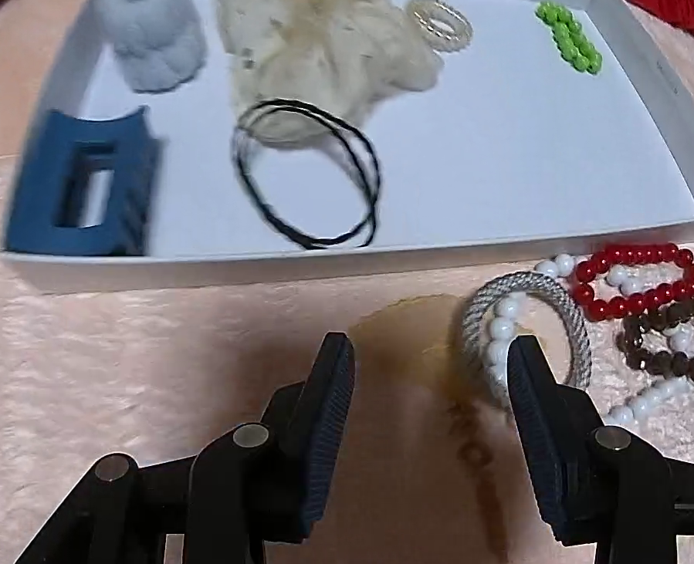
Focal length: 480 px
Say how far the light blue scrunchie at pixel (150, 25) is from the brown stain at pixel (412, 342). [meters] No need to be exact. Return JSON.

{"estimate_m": 0.17}

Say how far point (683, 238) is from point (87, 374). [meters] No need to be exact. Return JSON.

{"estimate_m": 0.27}

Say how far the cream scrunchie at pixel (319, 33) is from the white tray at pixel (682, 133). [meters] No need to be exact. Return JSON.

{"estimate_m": 0.21}

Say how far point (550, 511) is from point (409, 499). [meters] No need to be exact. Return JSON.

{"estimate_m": 0.09}

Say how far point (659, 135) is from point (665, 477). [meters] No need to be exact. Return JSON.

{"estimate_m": 0.25}

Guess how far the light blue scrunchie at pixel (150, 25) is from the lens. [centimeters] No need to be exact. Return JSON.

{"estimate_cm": 18}

